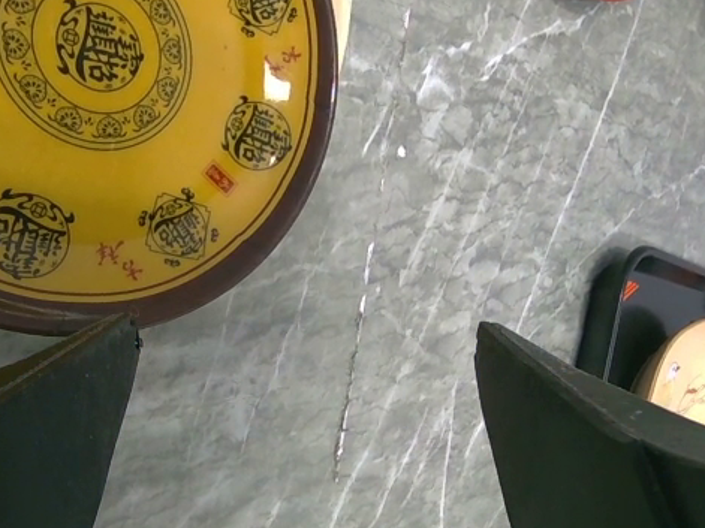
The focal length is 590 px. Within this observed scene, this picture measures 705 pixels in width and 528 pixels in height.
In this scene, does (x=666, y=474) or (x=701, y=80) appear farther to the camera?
(x=701, y=80)

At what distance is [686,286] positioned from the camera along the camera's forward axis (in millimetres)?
508

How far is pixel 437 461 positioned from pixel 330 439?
83 mm

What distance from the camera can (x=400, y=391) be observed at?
11.06 inches

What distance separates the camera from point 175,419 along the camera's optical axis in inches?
7.96

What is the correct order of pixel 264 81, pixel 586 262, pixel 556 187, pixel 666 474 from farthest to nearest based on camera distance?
pixel 586 262
pixel 556 187
pixel 264 81
pixel 666 474

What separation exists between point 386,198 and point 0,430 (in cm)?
19.2

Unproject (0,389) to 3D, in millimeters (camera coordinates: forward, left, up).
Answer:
(91, 57, -20)

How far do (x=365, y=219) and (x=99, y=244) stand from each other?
117mm

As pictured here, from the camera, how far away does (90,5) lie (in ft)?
0.50

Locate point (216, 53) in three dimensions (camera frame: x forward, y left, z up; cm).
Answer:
(18.0, 4.2, 6.6)

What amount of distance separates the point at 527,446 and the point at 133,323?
0.10 m

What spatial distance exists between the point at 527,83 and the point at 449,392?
0.557ft

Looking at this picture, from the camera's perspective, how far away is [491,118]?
30.0cm

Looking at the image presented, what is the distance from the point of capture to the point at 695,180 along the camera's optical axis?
501 millimetres

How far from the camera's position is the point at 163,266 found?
0.17m

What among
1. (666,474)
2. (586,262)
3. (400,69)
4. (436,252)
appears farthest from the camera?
(586,262)

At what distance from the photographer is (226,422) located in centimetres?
21.7

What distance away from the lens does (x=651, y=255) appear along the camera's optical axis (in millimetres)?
399

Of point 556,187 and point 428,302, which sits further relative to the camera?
point 556,187

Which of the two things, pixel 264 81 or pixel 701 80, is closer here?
pixel 264 81

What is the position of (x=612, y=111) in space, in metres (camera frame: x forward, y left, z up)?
(0.385, -0.169, 0.099)
